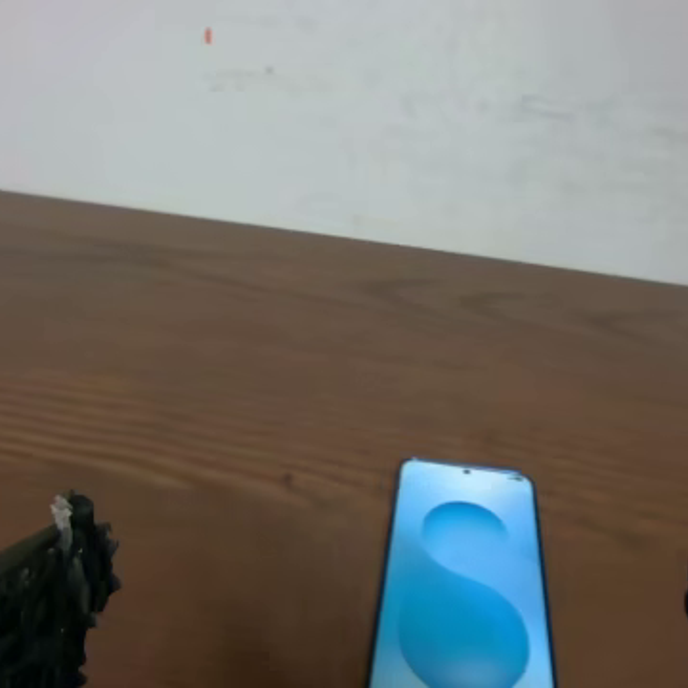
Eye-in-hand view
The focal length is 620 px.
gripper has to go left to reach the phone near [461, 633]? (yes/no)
No

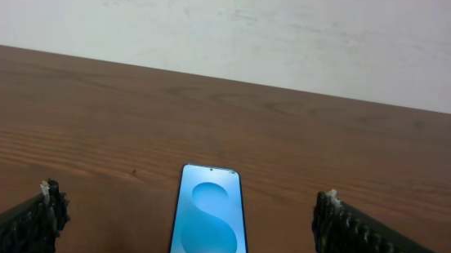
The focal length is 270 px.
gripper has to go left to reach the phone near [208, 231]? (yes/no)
No

